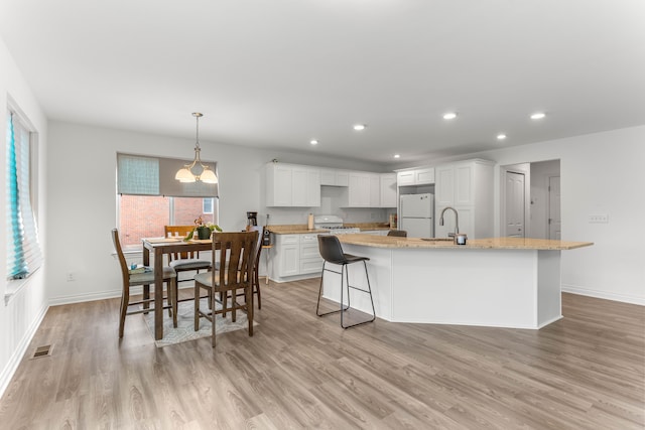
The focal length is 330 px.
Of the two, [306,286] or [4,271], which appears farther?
[306,286]

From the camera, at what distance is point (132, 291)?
4840mm

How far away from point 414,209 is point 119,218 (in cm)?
519

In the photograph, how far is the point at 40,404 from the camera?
6.80ft

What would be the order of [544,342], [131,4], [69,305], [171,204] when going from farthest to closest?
[171,204] → [69,305] → [544,342] → [131,4]

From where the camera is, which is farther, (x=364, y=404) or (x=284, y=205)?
(x=284, y=205)

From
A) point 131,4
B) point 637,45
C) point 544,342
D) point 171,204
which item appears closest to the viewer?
point 131,4

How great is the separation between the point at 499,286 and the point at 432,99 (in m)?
2.09

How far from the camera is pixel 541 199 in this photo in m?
7.27

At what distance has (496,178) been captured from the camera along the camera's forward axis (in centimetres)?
602

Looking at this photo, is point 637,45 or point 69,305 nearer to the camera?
point 637,45

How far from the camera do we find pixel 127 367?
2572 millimetres

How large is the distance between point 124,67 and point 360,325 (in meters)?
3.24

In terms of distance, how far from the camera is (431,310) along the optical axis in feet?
11.7

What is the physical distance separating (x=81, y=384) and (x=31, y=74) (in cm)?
260

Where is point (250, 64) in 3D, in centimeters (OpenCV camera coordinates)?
(-59, -122, 265)

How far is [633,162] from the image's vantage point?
4.46m

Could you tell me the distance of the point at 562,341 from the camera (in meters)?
3.02

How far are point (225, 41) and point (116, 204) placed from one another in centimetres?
346

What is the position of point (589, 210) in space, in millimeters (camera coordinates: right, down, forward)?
(3975, -60, 4871)

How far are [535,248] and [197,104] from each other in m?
3.76

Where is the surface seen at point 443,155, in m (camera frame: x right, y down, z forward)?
(2.49, -1.22, 6.69)

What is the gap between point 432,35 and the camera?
86.6 inches
